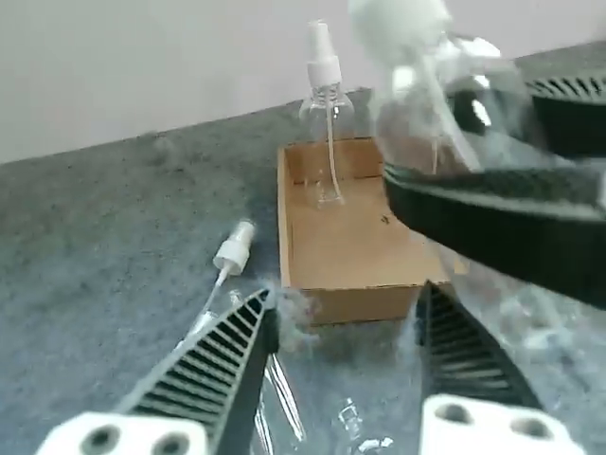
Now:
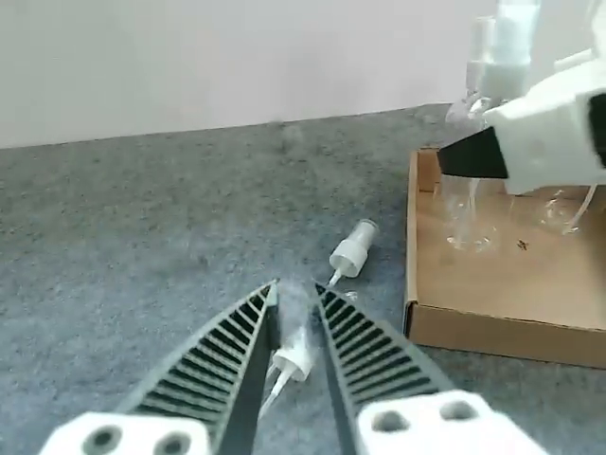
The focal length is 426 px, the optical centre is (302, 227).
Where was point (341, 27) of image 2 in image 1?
[197, 34]
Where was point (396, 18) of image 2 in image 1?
[248, 23]
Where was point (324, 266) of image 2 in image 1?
[209, 270]
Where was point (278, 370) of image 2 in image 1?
hidden
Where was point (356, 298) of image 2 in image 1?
[239, 294]
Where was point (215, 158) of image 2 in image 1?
[88, 179]
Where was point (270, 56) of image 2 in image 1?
[130, 69]
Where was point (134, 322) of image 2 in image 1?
[18, 362]
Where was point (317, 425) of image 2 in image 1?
hidden
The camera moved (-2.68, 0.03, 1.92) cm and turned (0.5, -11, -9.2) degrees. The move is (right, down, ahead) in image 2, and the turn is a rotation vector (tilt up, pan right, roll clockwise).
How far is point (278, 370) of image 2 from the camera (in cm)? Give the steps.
In image 1: hidden, so can't triangulate
Estimated depth ~ 24.9 cm
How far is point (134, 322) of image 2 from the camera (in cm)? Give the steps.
In image 1: (18, 362)
Lens distortion: small
Without the rotation = (18, 362) rotated by (-0.5, 11, 9.2) degrees = (107, 316)
Shift in x = 107 - 134 = -27 px
Pixels from centre = 107 - 302 = -195 px
Depth = (focal length * move right - pixels from centre * move ahead) / shift = (426 * (-2.68) - (-195) * 1.92) / (-27) = (-1141.68 - (-374.4)) / (-27) = -767.28 / (-27) = 28.4 cm
